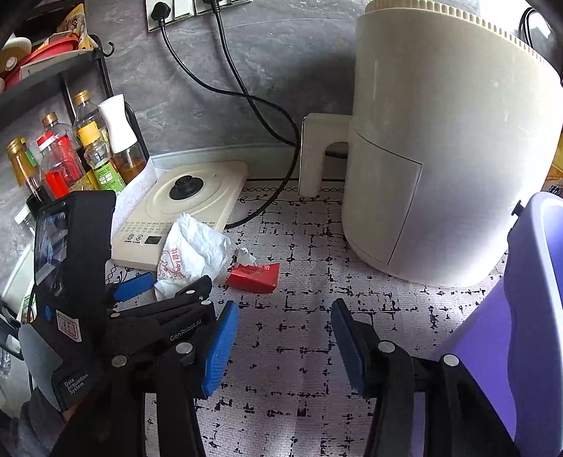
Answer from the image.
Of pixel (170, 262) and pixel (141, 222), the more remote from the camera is pixel (141, 222).
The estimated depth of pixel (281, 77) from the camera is 28.9cm.
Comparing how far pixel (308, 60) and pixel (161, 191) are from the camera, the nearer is pixel (308, 60).
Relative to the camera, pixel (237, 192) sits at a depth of 32.0cm.
